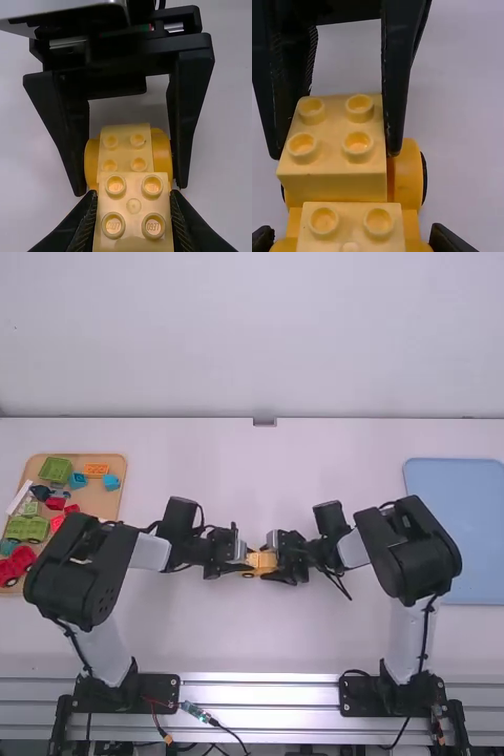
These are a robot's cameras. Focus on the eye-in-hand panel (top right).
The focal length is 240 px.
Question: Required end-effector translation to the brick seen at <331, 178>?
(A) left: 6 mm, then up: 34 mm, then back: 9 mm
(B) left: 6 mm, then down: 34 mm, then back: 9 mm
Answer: (A)

